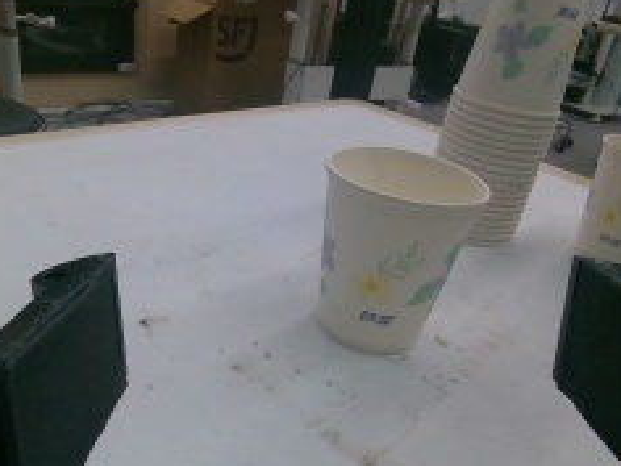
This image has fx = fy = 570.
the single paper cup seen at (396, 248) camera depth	9.3in
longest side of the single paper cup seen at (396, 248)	3.9in
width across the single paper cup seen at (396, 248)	2.4in
